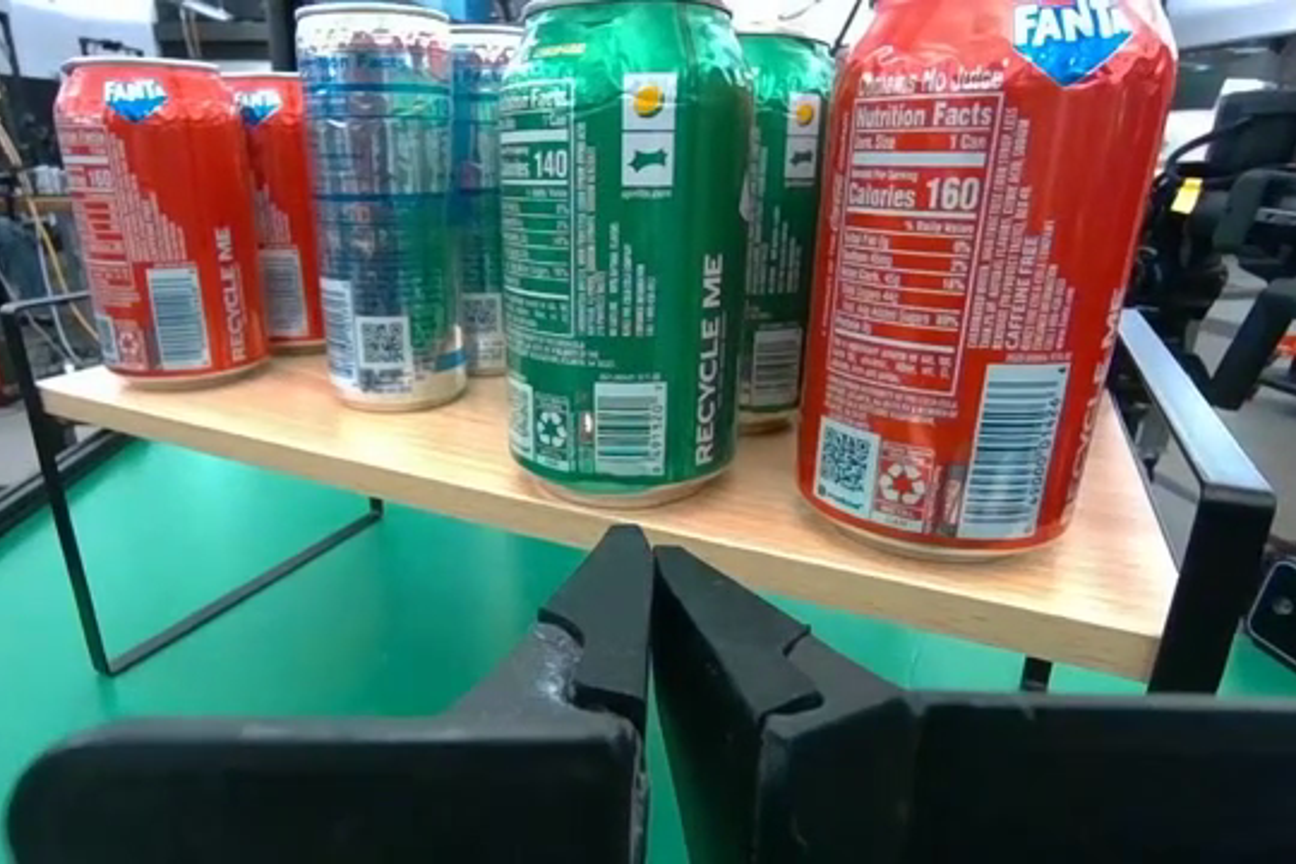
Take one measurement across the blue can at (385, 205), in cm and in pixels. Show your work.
Physical span ~ 4.5 cm
Opposite edges: (318, 208), (447, 203)
Span in the image = sqrt((447 - 318)**2 + (208 - 203)**2) = 129 px
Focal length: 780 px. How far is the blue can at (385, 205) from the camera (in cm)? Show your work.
Distance from the camera = focal length * physical span / span in the image = 780 * 4.5 / 129 = 27.2 cm
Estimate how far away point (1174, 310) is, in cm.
76.1
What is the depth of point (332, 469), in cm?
26.0
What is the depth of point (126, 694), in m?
0.375
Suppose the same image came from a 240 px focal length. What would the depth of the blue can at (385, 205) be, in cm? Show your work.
Distance from the camera = focal length * physical span / span in the image = 240 * 4.5 / 129 = 8.4 cm
